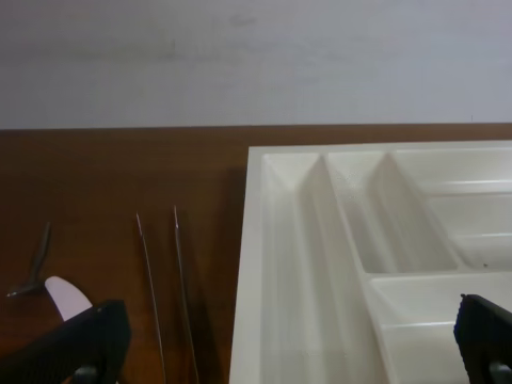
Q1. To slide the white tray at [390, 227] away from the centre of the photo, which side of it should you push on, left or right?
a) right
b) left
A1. b

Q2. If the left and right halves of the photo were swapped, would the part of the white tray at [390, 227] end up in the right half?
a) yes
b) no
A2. b

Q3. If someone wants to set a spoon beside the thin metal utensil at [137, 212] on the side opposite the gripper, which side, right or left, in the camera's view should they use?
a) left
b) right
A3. a

